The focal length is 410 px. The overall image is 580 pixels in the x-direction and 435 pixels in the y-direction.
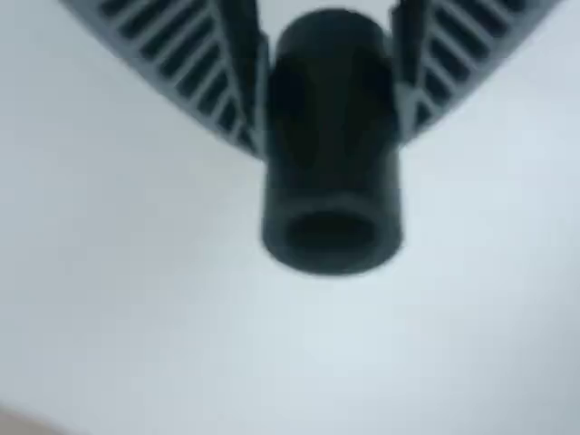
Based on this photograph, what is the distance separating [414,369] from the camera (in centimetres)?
24.7

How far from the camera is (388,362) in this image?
246mm

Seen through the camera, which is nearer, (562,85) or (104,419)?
(104,419)

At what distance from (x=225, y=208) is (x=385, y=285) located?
11.2 cm

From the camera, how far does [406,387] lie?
0.801ft

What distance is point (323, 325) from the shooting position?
245 millimetres

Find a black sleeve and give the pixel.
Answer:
[331, 199]

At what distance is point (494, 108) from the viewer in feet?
0.990

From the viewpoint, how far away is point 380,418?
23.9 cm

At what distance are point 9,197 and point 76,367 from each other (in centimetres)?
10.8

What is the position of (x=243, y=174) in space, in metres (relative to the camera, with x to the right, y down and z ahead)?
(-0.037, -0.028, 0.266)

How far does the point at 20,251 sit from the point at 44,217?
23mm

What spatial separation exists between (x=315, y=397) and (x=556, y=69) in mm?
300

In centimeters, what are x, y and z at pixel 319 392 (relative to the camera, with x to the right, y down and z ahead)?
(1.1, 10.1, 23.7)

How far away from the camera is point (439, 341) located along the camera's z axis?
25.2 centimetres

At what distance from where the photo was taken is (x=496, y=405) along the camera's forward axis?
0.810 feet
